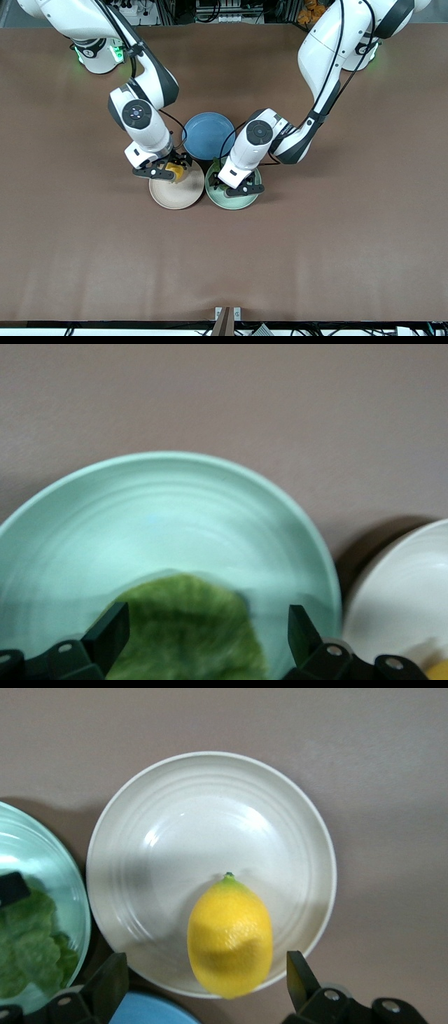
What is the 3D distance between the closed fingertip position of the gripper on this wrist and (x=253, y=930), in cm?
3.4

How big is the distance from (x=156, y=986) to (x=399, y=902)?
226 mm

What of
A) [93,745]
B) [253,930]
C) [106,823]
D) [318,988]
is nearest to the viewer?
[318,988]

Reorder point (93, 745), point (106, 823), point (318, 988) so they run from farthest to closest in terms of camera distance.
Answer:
point (93, 745), point (106, 823), point (318, 988)

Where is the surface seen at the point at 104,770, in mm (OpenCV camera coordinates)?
(-105, -74, 232)

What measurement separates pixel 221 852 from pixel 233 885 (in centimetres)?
4.0

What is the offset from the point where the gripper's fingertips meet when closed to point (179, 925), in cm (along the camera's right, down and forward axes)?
(-2.9, -0.1, 6.9)

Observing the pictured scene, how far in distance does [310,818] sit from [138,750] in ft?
0.506

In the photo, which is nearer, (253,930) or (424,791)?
(253,930)

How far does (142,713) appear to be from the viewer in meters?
0.227

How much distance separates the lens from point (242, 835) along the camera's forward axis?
0.225 meters

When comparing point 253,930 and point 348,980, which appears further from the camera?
point 348,980

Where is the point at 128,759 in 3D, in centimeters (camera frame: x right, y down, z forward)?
(-8.3, -8.4, 23.1)

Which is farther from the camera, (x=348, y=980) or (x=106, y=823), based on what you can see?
(x=348, y=980)

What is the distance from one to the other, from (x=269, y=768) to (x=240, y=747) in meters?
0.040

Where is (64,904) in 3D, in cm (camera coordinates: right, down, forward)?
(-13.6, 4.0, 22.7)

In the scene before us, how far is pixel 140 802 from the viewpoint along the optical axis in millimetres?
216

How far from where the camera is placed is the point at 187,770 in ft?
0.690

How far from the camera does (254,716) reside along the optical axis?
0.732ft

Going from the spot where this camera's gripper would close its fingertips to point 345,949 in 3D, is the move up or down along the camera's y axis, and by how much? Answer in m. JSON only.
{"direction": "down", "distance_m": 0.022}

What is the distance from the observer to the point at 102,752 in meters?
0.231

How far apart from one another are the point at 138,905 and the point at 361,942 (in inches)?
7.74

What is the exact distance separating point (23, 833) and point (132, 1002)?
168 mm

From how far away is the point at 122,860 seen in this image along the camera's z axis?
22.3 centimetres

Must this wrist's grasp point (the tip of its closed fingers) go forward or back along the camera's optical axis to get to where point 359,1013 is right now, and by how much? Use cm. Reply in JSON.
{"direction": "back", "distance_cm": 6.3}

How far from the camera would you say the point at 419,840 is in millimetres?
227

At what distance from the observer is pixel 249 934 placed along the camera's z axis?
176mm
